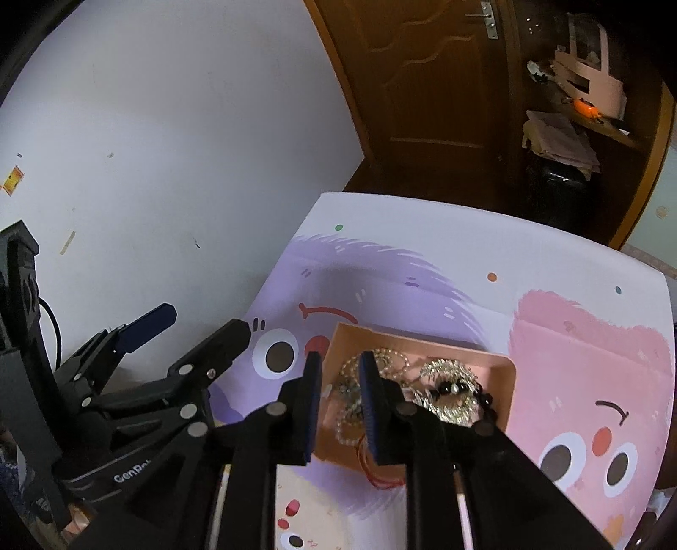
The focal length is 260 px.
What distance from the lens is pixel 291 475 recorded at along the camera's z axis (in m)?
0.22

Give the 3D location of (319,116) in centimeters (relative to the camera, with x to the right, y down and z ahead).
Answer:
(-9.3, -81.7, 100.7)

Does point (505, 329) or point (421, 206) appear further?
point (421, 206)

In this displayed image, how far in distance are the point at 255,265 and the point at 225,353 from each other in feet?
2.91

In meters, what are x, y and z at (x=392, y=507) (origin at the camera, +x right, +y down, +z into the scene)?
(0.051, 0.207, 0.181)

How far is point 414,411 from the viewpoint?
7.5cm

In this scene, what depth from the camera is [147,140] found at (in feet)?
1.48

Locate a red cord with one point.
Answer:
(370, 468)

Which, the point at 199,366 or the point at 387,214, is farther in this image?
the point at 387,214

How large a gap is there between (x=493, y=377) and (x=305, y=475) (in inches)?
8.51

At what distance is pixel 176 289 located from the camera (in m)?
0.67

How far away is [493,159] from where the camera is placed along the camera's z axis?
1.06 m

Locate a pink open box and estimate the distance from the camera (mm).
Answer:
[503, 372], 196 mm

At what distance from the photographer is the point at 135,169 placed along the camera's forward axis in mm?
457

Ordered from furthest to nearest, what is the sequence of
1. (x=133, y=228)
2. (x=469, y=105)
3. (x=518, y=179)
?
(x=518, y=179)
(x=469, y=105)
(x=133, y=228)

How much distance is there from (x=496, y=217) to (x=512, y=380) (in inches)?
9.15

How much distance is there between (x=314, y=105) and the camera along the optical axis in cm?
94.9

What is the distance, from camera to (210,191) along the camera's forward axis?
0.69 meters

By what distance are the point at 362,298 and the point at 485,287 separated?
0.487 feet
